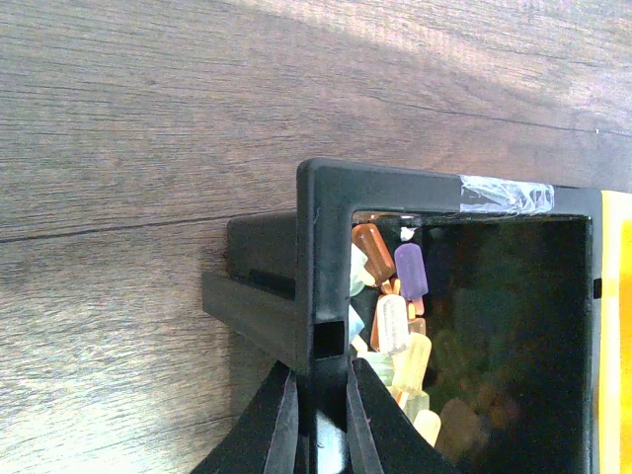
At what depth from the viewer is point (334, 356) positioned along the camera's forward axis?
7.7 cm

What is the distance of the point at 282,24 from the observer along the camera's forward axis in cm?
15.5

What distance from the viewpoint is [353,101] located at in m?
0.175

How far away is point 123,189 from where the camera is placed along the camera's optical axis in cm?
12.6

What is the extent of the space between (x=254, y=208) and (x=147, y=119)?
0.157 feet

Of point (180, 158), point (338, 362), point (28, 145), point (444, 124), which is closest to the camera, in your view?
point (338, 362)

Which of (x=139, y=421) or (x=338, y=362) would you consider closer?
(x=338, y=362)

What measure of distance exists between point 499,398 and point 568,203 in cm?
8.8

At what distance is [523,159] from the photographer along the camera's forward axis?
0.247 metres

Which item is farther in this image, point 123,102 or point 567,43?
point 567,43

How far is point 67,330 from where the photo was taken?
11.9cm

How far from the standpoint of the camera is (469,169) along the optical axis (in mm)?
218

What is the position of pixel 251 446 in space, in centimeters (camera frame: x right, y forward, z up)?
(-1.0, 5.5, -3.0)

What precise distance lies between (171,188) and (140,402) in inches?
2.90

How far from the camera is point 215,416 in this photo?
14.4 centimetres

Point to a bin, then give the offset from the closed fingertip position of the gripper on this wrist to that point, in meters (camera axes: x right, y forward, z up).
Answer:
(326, 248), offset (0.001, -0.019, 0.033)

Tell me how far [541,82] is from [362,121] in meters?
0.159

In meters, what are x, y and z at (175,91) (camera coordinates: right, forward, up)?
(-0.050, 0.134, 0.052)
